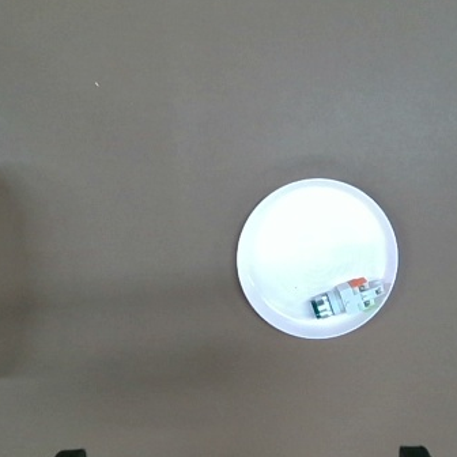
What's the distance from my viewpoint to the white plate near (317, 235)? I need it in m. 0.615
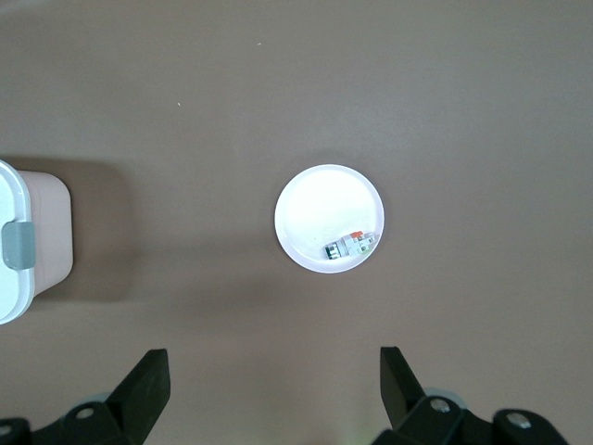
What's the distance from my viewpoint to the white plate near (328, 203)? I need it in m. 0.617
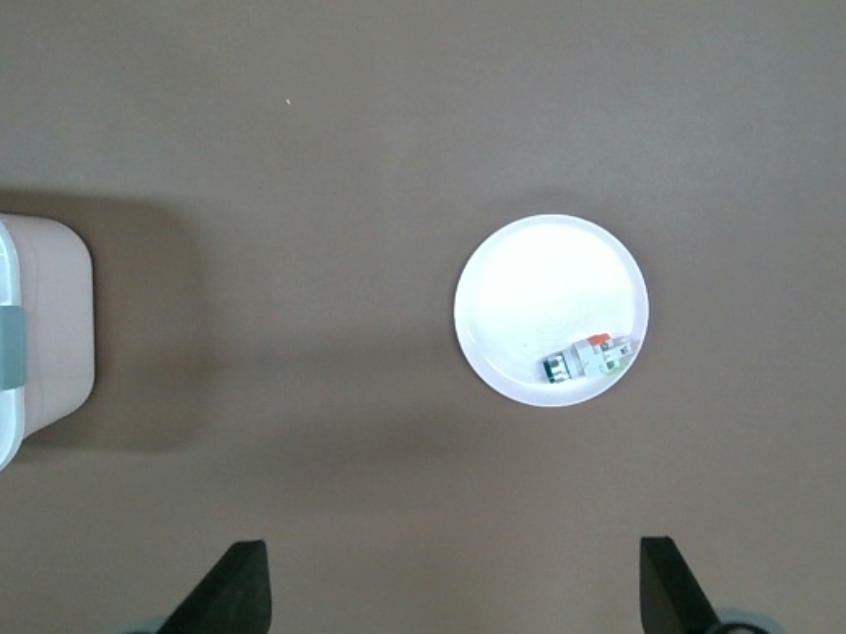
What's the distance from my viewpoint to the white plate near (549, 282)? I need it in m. 0.611
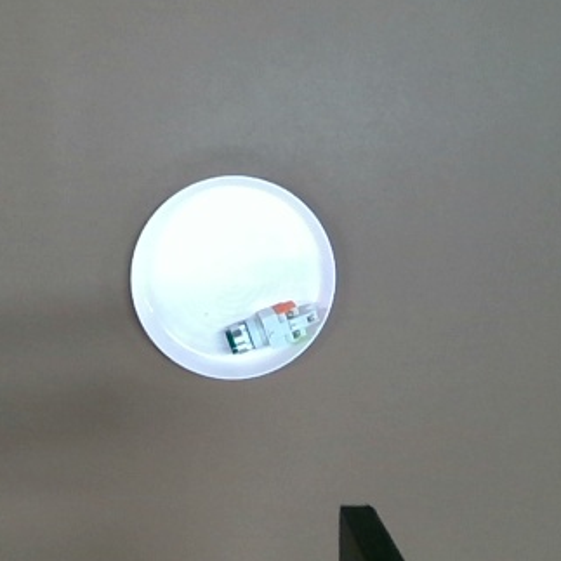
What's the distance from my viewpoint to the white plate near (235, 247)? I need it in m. 0.619
